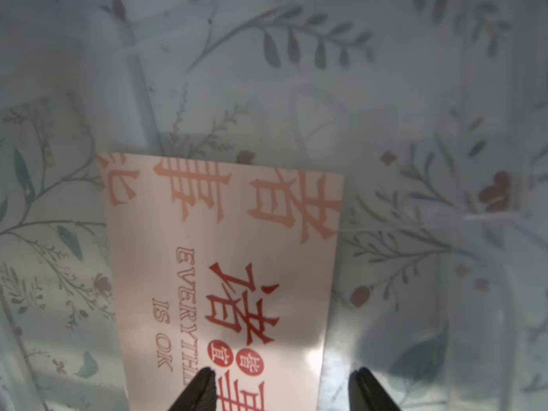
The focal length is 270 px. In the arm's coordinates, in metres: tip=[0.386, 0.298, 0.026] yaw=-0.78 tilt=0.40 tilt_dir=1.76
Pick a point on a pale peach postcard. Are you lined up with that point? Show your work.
Pale peach postcard: pixel (223, 235)
Where the gripper would land: (298, 360)
Error right in the image ~ -0.028 m
Error up in the image ~ 0.047 m
Image right, in the arm's axes = (cos(yaw), sin(yaw)) = (cos(-0.78), sin(-0.78)) = (0.711, -0.703)
Image up, in the arm's axes = (-sin(yaw), cos(yaw)) = (0.703, 0.711)
Move = error right * image right + error up * image up = -0.028 * (0.711, -0.703) + 0.047 * (0.703, 0.711) = (0.013, 0.053) m
Target = tip + move = (0.386, 0.298) + (0.013, 0.053) = (0.399, 0.351) m
Length of the move = sqrt(0.013**2 + 0.053**2) = 0.055 m
Lined up (within 0.02 m)? 0.055 >= 0.02, so no
